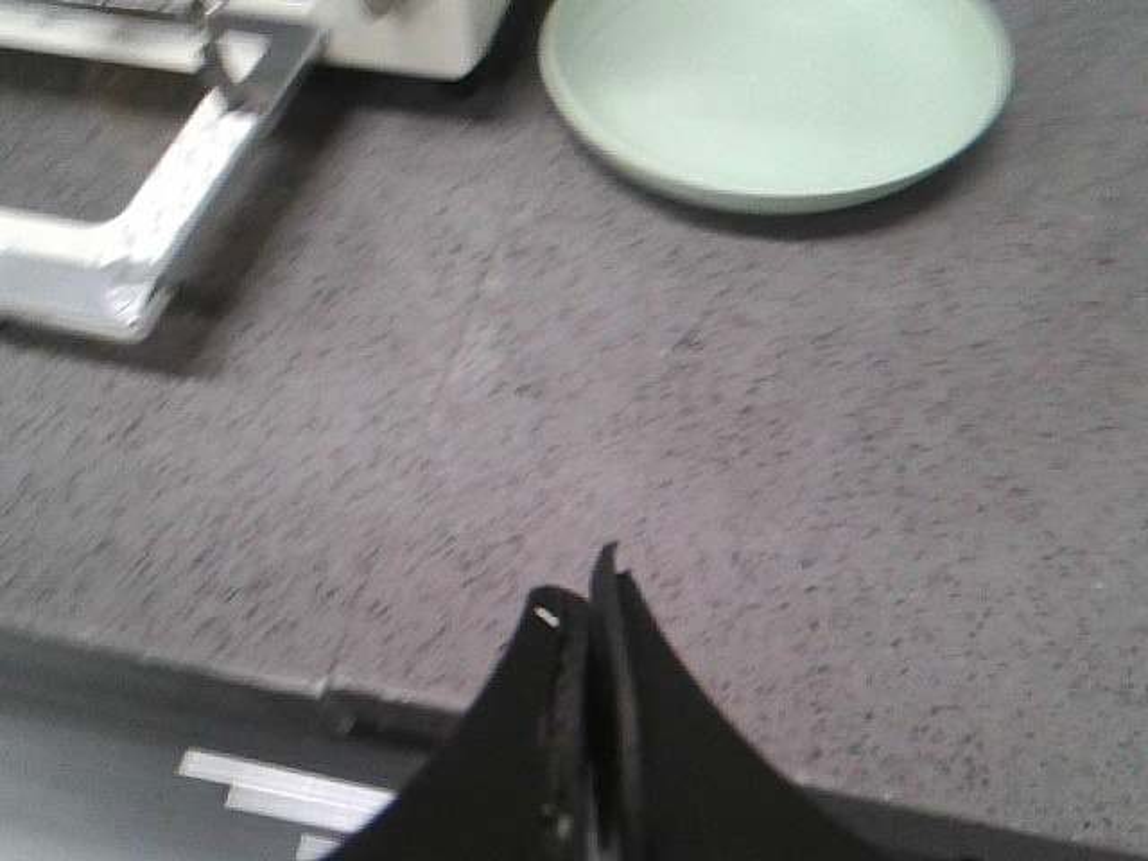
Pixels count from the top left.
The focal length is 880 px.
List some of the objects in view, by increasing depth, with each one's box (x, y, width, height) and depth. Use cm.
- white toaster oven: [0, 0, 511, 343]; 30.0 cm
- light green plate: [540, 0, 472, 213]; 40.0 cm

